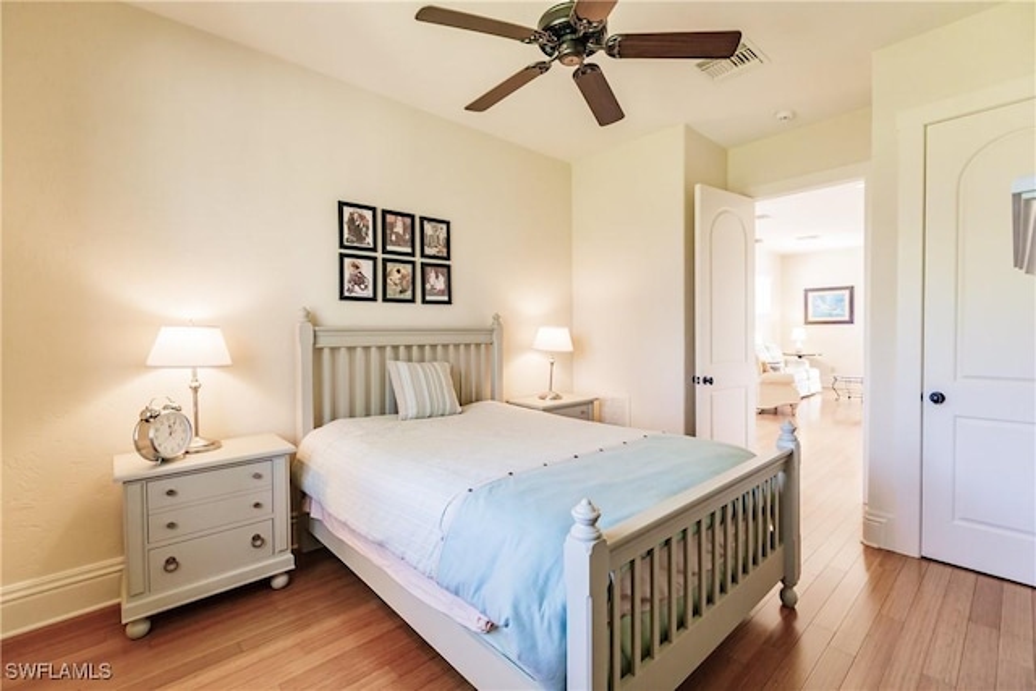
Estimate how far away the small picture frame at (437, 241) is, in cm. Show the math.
Opposite edges: (435, 218), (435, 259)
Real size: about 29.4 cm
Apparent size = 259 - 218 = 41 px
Focal length: about 470 px
Depth = focal length * real size / apparent size = 470 * 29.4 / 41 = 337.0 cm
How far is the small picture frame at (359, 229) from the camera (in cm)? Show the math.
Opposite edges: (357, 203), (358, 250)
Real size: about 29.7 cm
Apparent size = sqrt((358 - 357)^2 + (250 - 203)^2) = 47 px
Depth = focal length * real size / apparent size = 470 * 29.7 / 47 = 297.0 cm
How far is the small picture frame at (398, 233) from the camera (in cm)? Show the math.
Opposite edges: (397, 211), (397, 255)
Real size: about 29.4 cm
Apparent size = 255 - 211 = 44 px
Depth = focal length * real size / apparent size = 470 * 29.4 / 44 = 314.0 cm
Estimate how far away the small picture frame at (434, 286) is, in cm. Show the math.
Opposite edges: (436, 263), (436, 304)
Real size: about 29.2 cm
Apparent size = 304 - 263 = 41 px
Depth = focal length * real size / apparent size = 470 * 29.2 / 41 = 334.7 cm
